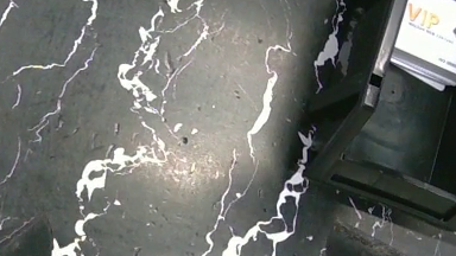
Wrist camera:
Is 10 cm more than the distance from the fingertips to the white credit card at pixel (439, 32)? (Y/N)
N
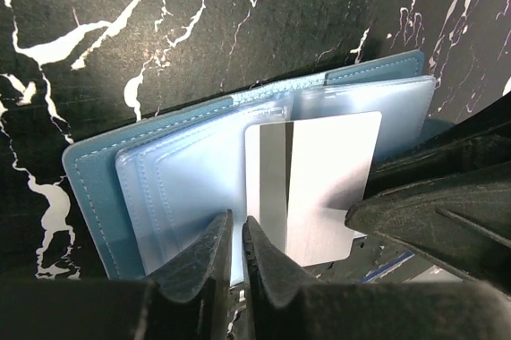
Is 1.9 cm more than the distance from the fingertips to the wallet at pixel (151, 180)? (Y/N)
N
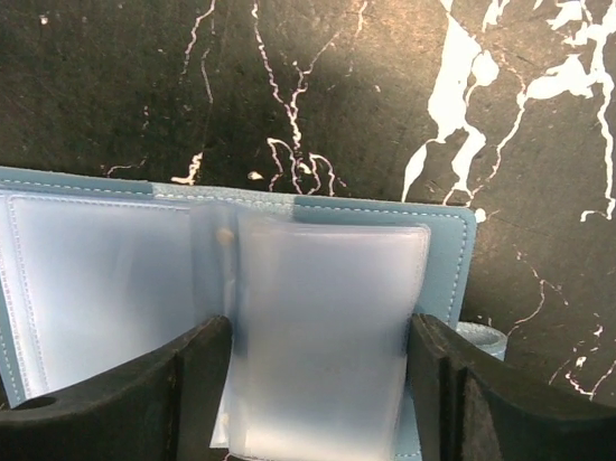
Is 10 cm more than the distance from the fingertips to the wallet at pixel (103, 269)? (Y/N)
Y
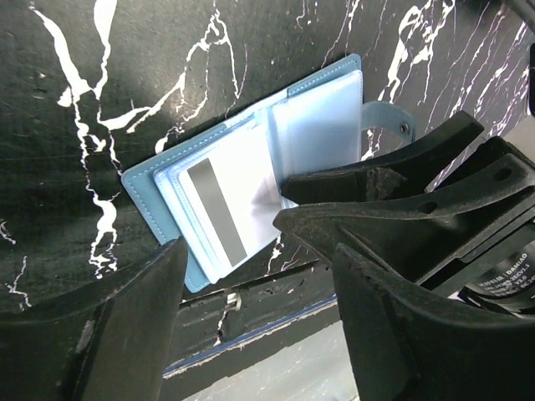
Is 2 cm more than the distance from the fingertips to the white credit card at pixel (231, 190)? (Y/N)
N
